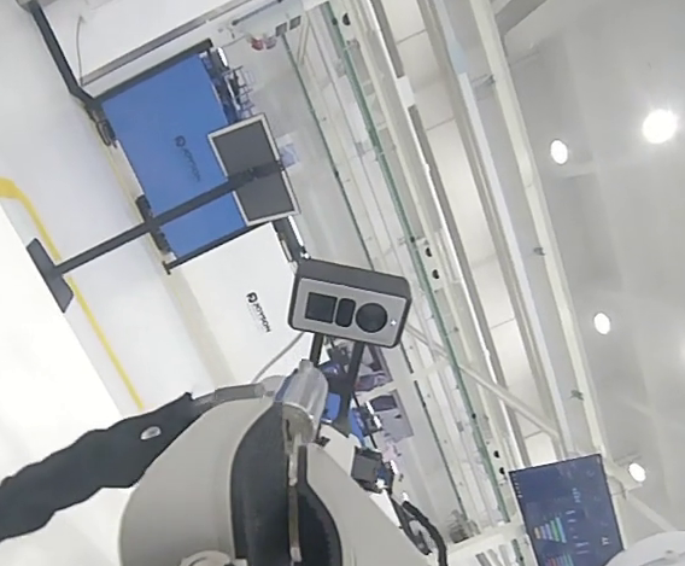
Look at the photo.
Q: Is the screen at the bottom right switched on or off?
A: Switched on
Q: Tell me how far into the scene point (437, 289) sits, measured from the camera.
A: Approximately 6.41 metres.
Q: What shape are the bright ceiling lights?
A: They are round.
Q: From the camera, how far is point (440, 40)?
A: Close to 5.44 metres.
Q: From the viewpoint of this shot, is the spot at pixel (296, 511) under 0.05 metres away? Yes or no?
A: No
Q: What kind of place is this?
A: It looks like a bright indoor lab or exhibition hall with white walls and glass panels.
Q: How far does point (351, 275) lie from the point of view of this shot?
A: Somewhere near 0.34 metres.
